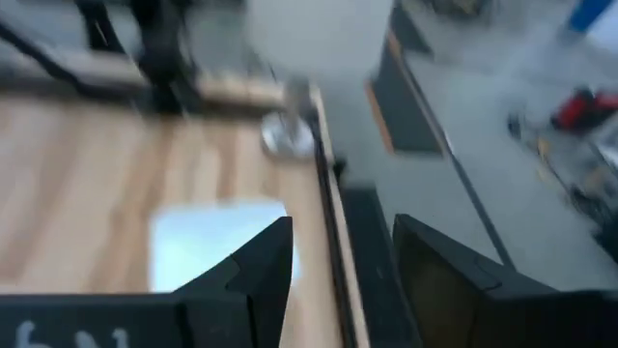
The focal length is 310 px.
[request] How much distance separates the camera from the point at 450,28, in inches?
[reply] ~169.4 in.
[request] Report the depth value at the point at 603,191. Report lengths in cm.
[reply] ~247.7 cm.
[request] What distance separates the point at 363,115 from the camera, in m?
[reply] ~2.530 m.
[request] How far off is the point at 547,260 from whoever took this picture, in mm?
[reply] ~1998 mm.
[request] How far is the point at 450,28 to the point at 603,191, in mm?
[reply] ~2864 mm.
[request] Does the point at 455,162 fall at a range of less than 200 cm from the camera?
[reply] No.
